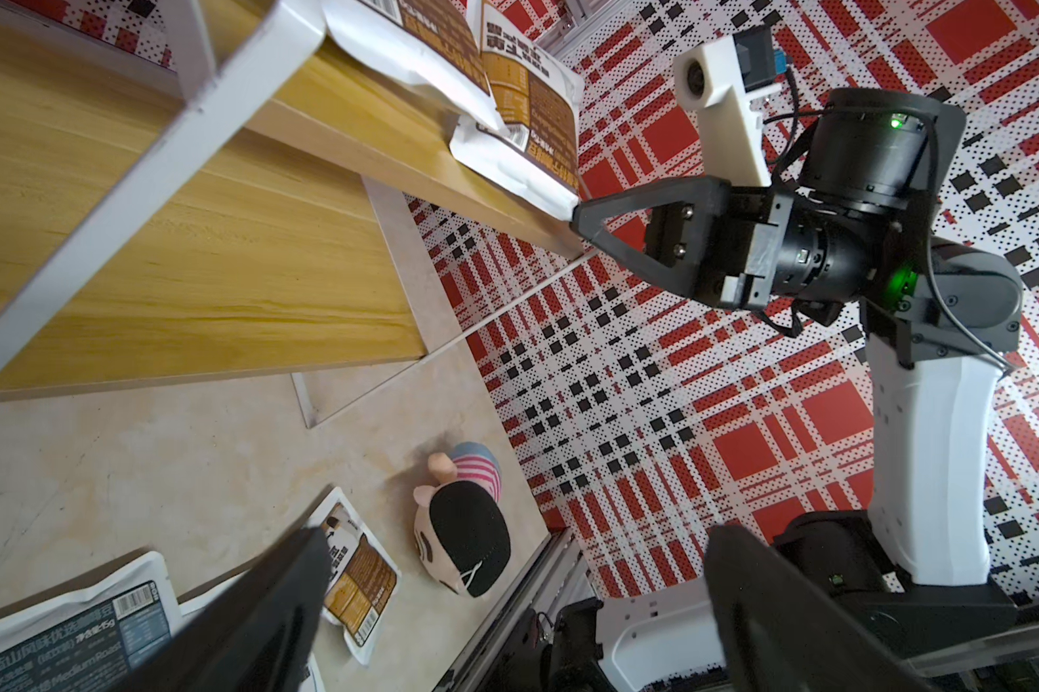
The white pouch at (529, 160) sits 8.8 inches from the camera.
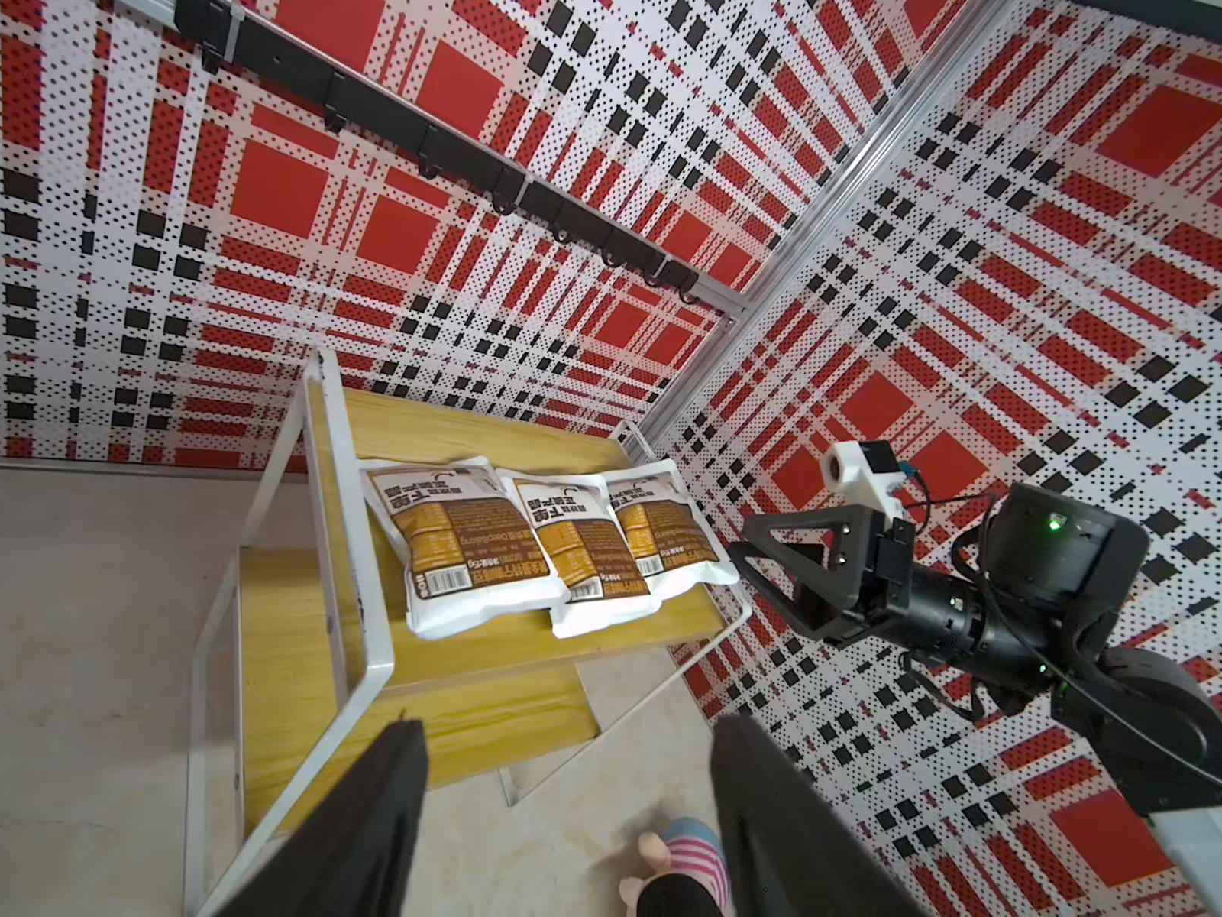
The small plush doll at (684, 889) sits 20.1 inches from the camera.
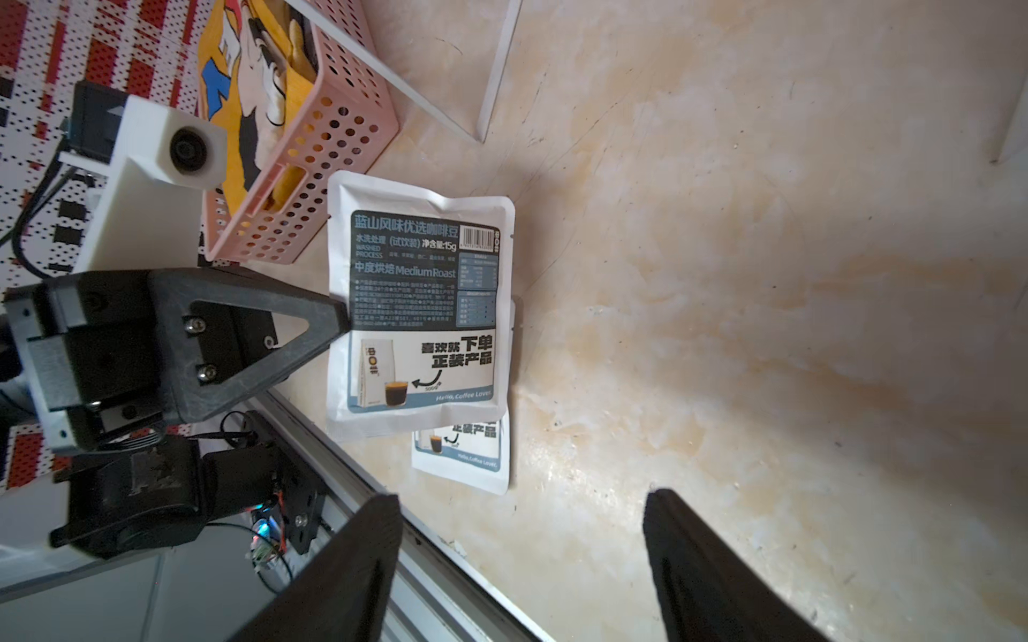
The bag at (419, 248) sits 7.4 inches from the camera.
